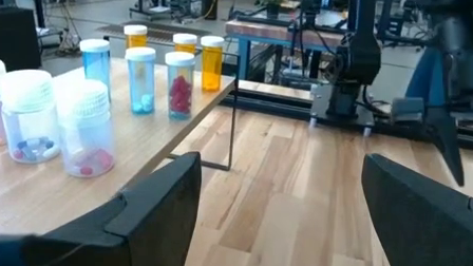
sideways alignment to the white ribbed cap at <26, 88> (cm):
16.9 left
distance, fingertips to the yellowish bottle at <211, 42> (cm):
30.6
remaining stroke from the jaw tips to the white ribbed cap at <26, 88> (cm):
12.6
